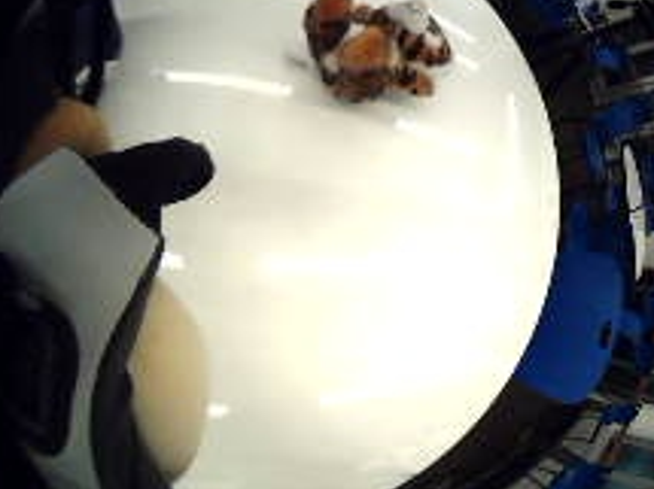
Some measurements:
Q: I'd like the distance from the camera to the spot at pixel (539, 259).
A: about 27.0 cm
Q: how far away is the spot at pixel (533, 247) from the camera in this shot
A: about 26.4 cm
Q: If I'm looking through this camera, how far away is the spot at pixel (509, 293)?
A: about 24.5 cm
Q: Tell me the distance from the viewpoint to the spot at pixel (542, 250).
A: about 27.3 cm
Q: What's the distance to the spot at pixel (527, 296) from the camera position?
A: about 26.0 cm
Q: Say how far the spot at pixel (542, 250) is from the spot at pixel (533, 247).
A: about 3.8 cm
